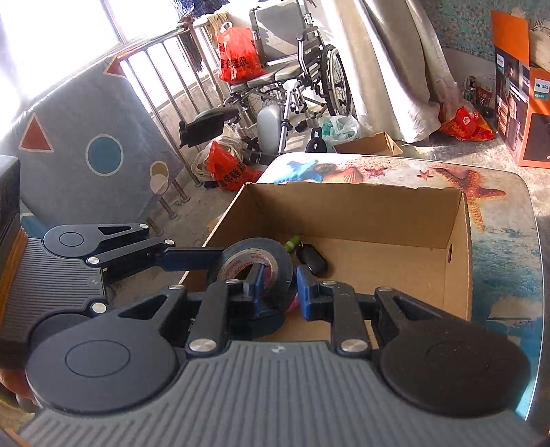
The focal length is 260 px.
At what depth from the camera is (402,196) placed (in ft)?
0.986

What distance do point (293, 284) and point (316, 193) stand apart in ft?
0.770

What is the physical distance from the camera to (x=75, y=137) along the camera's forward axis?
94.7cm

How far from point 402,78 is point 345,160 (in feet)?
2.621

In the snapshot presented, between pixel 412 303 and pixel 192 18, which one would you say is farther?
pixel 192 18

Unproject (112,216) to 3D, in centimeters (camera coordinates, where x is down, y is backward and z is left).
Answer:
(2.5, -118.0, 89.8)

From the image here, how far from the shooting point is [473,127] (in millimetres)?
1021

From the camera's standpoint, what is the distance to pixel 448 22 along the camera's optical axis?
1006mm

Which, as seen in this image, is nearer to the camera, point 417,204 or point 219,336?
point 219,336

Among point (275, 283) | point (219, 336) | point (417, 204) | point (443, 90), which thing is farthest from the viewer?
point (443, 90)

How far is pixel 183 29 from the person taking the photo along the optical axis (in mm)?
1396

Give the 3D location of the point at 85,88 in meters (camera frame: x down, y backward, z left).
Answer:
(-0.641, -0.940, 1.007)

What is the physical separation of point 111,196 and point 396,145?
1.502 m

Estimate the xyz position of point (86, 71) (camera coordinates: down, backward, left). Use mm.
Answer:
(-738, -916, 1014)

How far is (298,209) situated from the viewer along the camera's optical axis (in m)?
0.402

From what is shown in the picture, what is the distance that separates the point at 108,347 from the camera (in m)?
0.046

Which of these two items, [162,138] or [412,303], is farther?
[162,138]

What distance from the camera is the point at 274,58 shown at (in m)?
1.547

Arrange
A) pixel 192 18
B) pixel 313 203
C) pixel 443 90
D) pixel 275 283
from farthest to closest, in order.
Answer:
1. pixel 192 18
2. pixel 443 90
3. pixel 313 203
4. pixel 275 283

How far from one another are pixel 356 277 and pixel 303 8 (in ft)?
5.435

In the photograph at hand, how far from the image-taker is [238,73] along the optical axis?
125.4 centimetres

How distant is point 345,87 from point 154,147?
3.937ft

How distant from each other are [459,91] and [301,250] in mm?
1371
